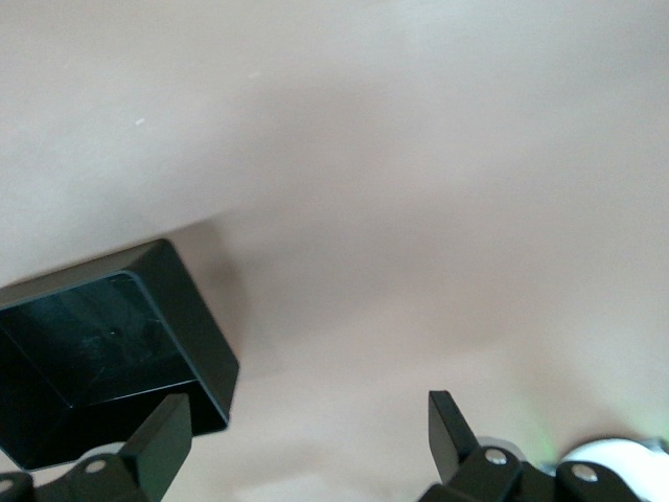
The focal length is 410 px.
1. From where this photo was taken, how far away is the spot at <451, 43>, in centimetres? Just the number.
38.9
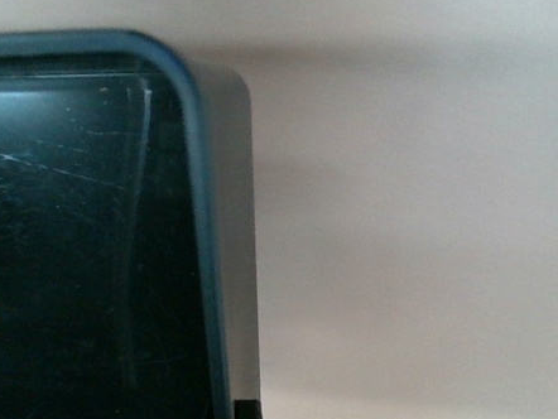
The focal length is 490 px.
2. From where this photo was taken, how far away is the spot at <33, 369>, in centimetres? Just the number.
22.9
